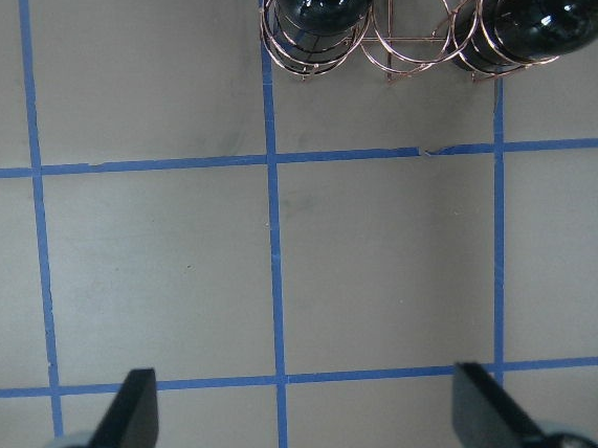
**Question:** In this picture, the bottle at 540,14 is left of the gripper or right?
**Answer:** right

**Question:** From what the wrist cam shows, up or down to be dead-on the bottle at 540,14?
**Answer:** up

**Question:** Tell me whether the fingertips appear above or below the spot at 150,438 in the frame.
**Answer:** above

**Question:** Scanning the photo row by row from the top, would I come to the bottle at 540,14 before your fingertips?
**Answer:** yes

